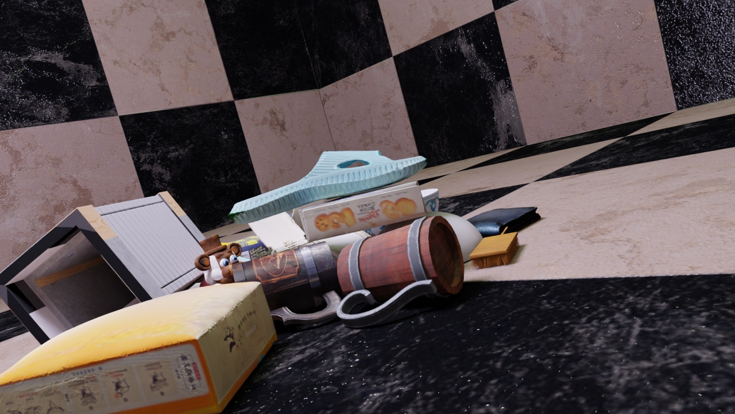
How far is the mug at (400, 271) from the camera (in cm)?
53.3
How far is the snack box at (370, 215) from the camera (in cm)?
66.8
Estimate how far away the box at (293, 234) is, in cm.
76.8
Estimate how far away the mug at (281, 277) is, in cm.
58.3
